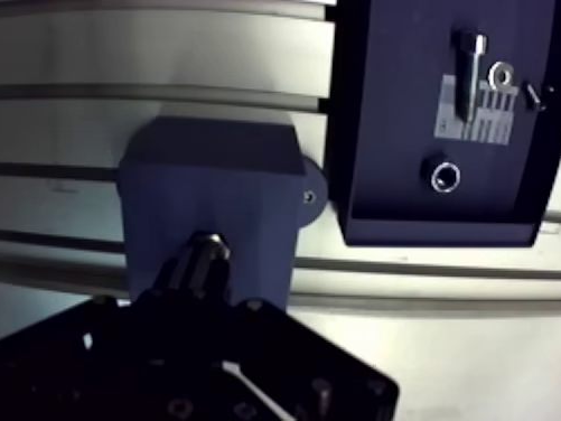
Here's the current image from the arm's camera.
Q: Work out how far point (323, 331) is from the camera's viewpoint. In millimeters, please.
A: 281
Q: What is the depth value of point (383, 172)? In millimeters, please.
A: 233
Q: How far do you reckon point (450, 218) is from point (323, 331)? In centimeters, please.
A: 11.4
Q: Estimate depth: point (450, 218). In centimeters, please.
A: 23.2
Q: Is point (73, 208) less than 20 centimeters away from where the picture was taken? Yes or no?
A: No.
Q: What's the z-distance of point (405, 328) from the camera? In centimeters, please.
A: 28.2
